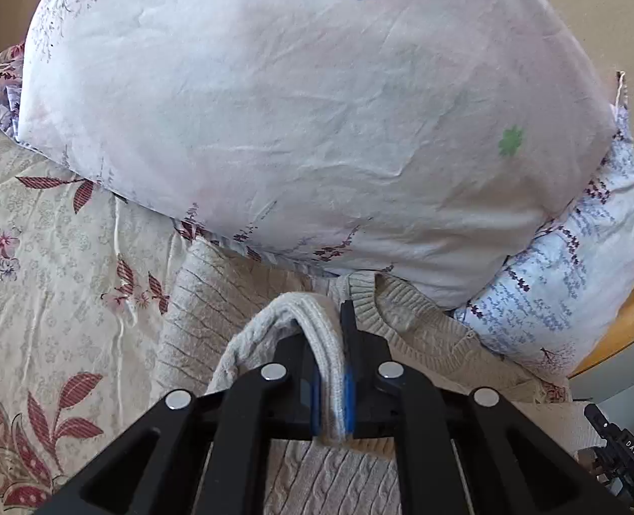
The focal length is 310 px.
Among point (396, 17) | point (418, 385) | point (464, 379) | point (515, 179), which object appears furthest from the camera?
point (464, 379)

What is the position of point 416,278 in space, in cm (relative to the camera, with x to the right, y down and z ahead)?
(8.8, 2.0, 26.5)

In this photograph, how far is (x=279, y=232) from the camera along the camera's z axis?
20.3cm

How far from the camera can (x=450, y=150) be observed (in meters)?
0.162

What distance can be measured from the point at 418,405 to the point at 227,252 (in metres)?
0.174

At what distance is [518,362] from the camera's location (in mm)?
385

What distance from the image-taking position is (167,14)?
0.346ft

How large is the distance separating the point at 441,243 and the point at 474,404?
179 millimetres

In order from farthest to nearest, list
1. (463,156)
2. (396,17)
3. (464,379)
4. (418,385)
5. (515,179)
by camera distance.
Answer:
(464,379), (515,179), (463,156), (396,17), (418,385)

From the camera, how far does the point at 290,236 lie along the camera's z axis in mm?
206

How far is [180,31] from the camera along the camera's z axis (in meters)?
0.112

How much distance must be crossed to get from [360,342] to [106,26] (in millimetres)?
199

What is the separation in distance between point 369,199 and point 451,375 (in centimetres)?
23.6

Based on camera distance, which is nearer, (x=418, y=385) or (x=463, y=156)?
(x=418, y=385)

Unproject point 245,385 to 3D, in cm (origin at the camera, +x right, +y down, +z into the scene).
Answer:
(-1.9, 3.4, 7.6)

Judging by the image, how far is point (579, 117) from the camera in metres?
0.164

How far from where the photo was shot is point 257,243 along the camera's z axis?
0.731ft

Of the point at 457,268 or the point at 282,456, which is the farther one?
the point at 457,268

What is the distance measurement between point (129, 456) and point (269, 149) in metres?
0.147

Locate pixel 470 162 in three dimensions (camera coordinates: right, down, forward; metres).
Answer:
(0.096, -0.059, 0.170)

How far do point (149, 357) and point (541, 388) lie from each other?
59.6cm

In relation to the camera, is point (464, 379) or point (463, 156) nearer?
point (463, 156)

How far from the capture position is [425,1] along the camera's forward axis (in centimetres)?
10.8
